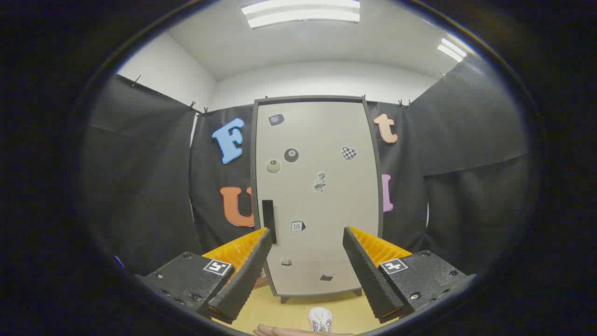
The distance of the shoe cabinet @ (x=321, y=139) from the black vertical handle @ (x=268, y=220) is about 33.4 cm.
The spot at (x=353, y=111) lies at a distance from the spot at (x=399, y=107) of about 103.3 cm.
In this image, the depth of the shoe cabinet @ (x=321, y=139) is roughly 46.9 cm.
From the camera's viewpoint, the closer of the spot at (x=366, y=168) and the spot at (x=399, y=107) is the spot at (x=366, y=168).
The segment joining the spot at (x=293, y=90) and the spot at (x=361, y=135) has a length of 131.5 cm.
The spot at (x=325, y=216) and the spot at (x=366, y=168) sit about 21.6 cm from each other.
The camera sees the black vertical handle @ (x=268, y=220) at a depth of 42.9 cm.
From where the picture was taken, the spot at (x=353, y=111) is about 48.4 cm away.
